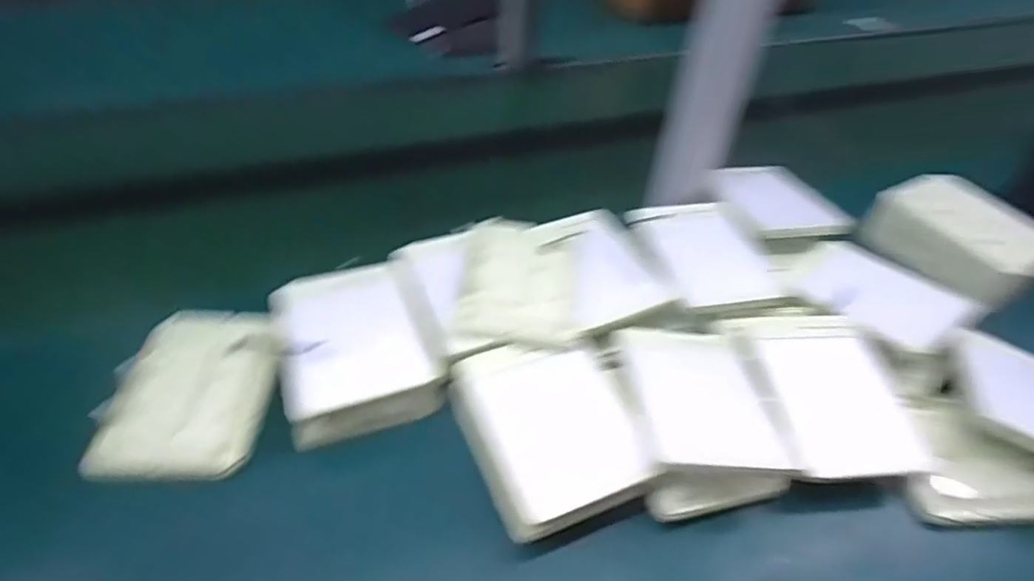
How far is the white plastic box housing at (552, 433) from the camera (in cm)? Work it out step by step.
Endpoints: (506, 346), (583, 520)
True size ≈ 14.0 cm
Size in the image = √((583 − 506)² + (520 − 346)²) = 190 px
Focal length ≈ 570 px
Distance = focal length × true size ÷ size in the image = 570 × 14.0 ÷ 190 = 42.0 cm
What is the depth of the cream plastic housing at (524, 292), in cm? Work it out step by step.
Endpoints: (452, 332), (581, 333)
True size ≈ 10.8 cm
Size in the image = √((581 − 452)² + (333 − 332)²) = 129 px
Distance = focal length × true size ÷ size in the image = 570 × 10.8 ÷ 129 = 47.7 cm
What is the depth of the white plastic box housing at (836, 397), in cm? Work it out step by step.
Endpoints: (799, 317), (875, 477)
True size ≈ 13.5 cm
Size in the image = √((875 − 799)² + (477 − 317)²) = 177 px
Distance = focal length × true size ÷ size in the image = 570 × 13.5 ÷ 177 = 43.5 cm
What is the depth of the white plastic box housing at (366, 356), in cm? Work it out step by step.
Endpoints: (330, 272), (373, 431)
True size ≈ 13.2 cm
Size in the image = √((373 − 330)² + (431 − 272)²) = 165 px
Distance = focal length × true size ÷ size in the image = 570 × 13.2 ÷ 165 = 45.6 cm
